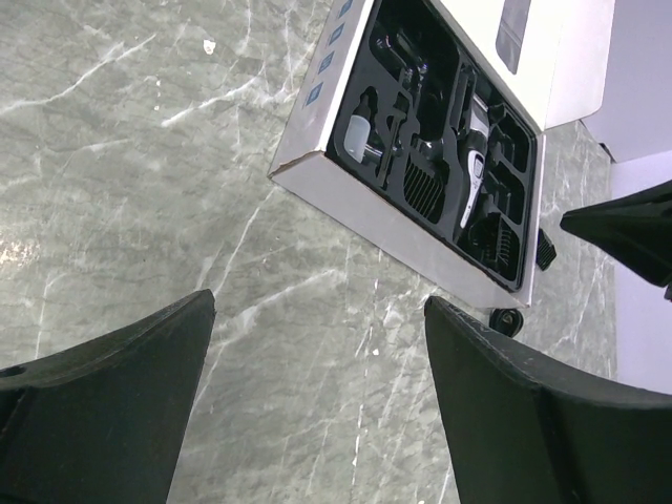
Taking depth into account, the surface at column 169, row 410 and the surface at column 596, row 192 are 81.7 cm apart.
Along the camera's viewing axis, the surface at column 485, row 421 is 9.1 cm out.
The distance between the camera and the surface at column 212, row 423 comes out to 24.7 cm.
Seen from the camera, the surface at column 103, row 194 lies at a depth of 22.2 cm.
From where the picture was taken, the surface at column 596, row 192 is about 72.8 cm away.
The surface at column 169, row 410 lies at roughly 11.1 cm from the camera.
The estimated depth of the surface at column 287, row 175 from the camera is 28.1 cm.
